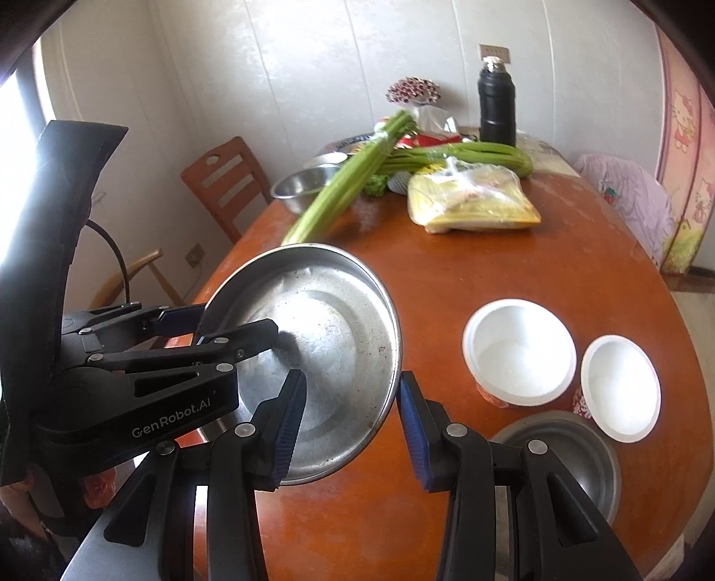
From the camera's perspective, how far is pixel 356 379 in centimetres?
13.6

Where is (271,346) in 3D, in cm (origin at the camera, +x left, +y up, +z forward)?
(4.7, -2.4, 15.5)

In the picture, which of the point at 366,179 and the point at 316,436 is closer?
the point at 316,436

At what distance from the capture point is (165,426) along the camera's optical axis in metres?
0.07

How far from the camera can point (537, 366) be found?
22.6cm

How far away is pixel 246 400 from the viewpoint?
14.7 cm

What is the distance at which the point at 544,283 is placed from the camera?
304 millimetres

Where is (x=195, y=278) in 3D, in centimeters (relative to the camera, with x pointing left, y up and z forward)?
(75.2, 13.1, 116.7)

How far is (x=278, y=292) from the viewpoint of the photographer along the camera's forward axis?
17.2 cm

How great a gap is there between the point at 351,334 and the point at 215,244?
137.7cm

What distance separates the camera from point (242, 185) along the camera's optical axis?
1131 mm

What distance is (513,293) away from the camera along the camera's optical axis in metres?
0.30

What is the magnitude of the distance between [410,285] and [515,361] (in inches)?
6.43

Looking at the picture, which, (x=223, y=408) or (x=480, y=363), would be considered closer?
(x=223, y=408)

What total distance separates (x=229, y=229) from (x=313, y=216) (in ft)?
2.51

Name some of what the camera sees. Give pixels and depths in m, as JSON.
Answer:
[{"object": "steel bowl", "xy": [568, 452], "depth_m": 0.156}]

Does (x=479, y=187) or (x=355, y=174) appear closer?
(x=479, y=187)

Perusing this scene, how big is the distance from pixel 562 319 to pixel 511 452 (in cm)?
28.2
